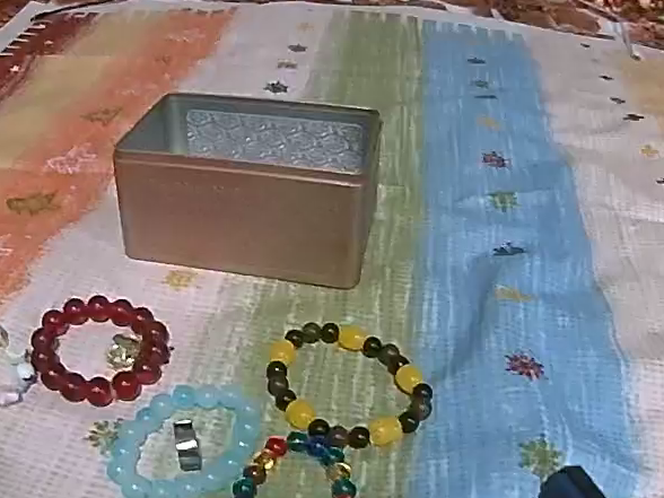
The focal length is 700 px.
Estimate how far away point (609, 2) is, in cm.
84.5
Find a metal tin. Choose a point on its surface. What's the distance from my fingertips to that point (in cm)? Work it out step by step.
Where the fingertips would meet: pixel (266, 474), depth ≈ 12.9 cm
Metal tin: pixel (256, 186), depth ≈ 36.2 cm
Ahead = object depth − fingertip depth = 36.2 − 12.9 = 23.3 cm
Right of the fingertips ≈ -0.3 cm
Down from the fingertips ≈ -8.7 cm
Total distance = √(ahead² + right² + down²) = √(23.3² + (-0.3)² + (-8.7)²) = 24.9 cm
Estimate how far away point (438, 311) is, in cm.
36.6
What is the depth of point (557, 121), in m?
0.551
